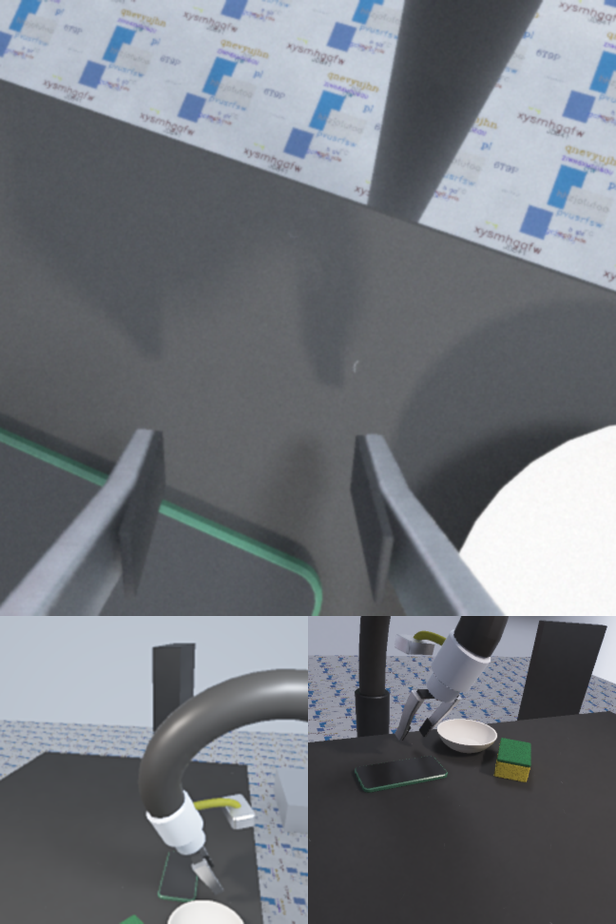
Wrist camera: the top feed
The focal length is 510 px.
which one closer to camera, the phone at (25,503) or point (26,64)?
the phone at (25,503)
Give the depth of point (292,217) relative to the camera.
19.0 centimetres
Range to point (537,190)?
108.9 centimetres
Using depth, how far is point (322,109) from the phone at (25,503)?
109.7 centimetres
